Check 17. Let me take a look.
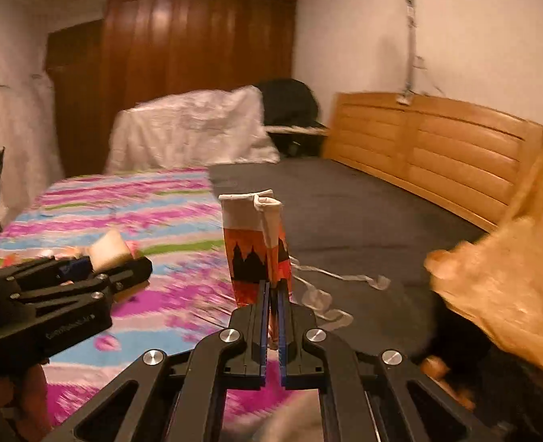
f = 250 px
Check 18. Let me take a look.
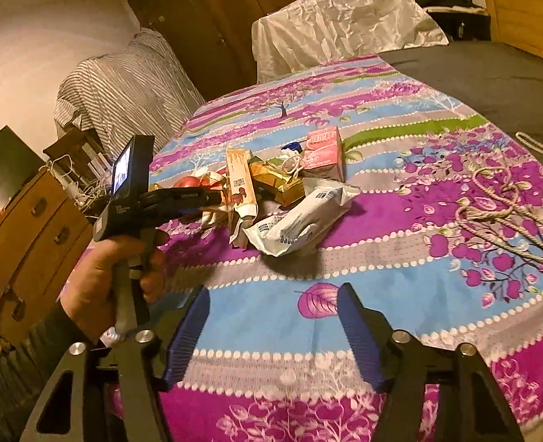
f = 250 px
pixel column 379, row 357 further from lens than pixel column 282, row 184 no
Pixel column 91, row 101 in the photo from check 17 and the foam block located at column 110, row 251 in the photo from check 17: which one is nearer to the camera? the foam block located at column 110, row 251 in the photo from check 17
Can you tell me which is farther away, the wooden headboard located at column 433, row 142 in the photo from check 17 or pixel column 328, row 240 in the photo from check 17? the wooden headboard located at column 433, row 142 in the photo from check 17
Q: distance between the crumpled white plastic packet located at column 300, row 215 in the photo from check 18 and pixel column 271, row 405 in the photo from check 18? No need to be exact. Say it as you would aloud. nineteen centimetres
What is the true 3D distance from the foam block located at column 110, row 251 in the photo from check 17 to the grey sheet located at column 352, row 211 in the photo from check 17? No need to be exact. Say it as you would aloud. eighty-seven centimetres
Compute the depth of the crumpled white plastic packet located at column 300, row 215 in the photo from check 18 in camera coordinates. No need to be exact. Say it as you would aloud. twenty-six centimetres
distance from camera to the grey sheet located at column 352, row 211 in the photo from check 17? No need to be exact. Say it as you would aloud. ninety-one centimetres
